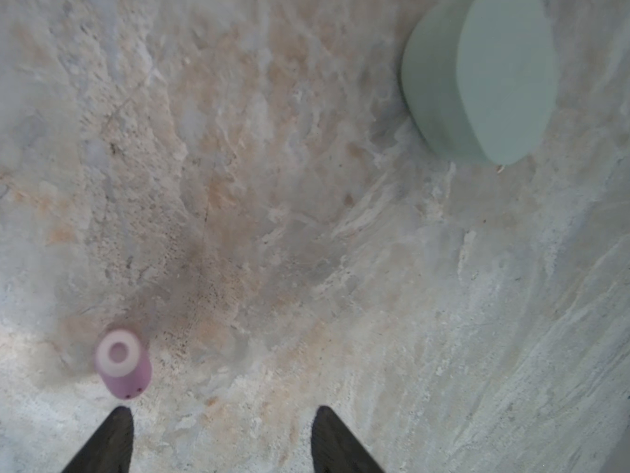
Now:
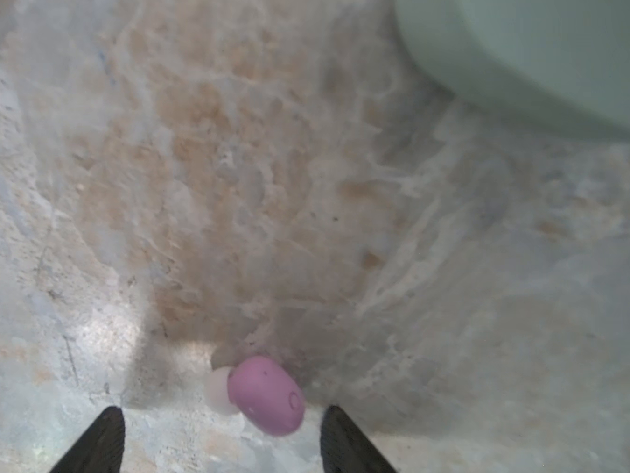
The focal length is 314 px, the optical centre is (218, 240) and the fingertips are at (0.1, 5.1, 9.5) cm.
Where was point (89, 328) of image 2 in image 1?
[138, 195]
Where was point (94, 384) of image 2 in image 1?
[118, 255]
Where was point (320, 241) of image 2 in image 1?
[328, 177]
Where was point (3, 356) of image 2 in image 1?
[17, 201]
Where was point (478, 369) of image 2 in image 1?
[375, 287]
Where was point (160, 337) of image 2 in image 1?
[200, 221]
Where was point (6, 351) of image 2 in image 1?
[25, 195]
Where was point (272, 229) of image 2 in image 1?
[306, 158]
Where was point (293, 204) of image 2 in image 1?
[323, 145]
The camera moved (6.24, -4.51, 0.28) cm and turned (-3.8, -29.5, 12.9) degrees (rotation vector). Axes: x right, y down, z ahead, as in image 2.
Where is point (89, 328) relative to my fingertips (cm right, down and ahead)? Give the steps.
Match in image 1: (138, 195)
Lens distortion: small
Corrected for the turn = (138, 195) rotated by (3.8, 29.5, -12.9) degrees = (291, 174)
Disparity in x = 291 - 89 = 202 px
Pixels from centre = 291 - 218 = 73 px
Depth = (focal length * move right - pixels from centre * move ahead) / disparity = (314 * 6.24 - 73 * 0.28) / 202 = (1959.36 - 20.44) / 202 = 1938.92 / 202 = 9.6 cm
Right of the camera ≈ -3.9 cm
Down from the camera ≈ 2.5 cm
From the fingertips = (right, down, depth) - fingertips = (-3.9, 2.5, 9.6) - (0.1, 5.1, 9.5) = (-4.0, -2.6, 0.1) cm
Between the fingers? no
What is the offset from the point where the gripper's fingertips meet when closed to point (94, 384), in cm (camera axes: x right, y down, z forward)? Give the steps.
Match in image 1: (118, 255)
Lens distortion: small
Corrected for the turn = (118, 255) rotated by (3.8, 29.5, -12.9) degrees = (286, 237)
Disparity in x = 286 - 94 = 192 px
Pixels from centre = 286 - 218 = 68 px
Depth = (focal length * move right - pixels from centre * move ahead) / disparity = (314 * 6.24 - 68 * 0.28) / 192 = (1959.36 - 19.04) / 192 = 1940.32 / 192 = 10.1 cm
Right of the camera ≈ -4.0 cm
Down from the camera ≈ 4.3 cm
From the fingertips = (right, down, depth) - fingertips = (-4.0, 4.3, 10.1) - (0.1, 5.1, 9.5) = (-4.1, -0.8, 0.6) cm
Between the fingers? maybe
